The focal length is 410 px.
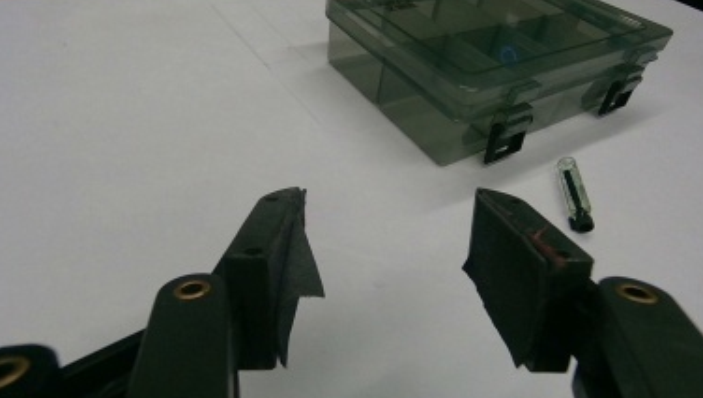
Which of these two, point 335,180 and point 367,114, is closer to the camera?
point 335,180

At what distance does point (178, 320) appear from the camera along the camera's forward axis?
0.061 m

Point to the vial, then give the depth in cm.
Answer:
(574, 191), 21.8 cm

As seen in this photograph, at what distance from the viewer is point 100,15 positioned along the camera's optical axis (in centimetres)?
29.8

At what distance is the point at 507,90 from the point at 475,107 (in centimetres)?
2.2

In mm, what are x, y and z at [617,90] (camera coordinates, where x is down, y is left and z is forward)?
(-72, -177, 269)

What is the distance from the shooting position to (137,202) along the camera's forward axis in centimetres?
18.1

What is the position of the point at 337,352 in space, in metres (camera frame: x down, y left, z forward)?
(0.055, 0.005, 0.145)

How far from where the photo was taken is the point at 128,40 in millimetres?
278

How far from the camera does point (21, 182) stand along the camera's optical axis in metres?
0.180

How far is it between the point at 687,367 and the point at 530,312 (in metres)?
0.025

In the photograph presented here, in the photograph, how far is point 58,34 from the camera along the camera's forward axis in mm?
273

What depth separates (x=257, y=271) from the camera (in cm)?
7.2

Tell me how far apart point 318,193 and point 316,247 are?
33mm

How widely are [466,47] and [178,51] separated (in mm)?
190

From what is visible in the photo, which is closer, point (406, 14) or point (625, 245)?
point (625, 245)

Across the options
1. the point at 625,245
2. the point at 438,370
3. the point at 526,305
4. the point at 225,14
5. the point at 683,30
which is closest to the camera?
the point at 526,305

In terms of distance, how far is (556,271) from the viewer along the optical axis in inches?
2.78

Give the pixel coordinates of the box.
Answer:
[498, 55]
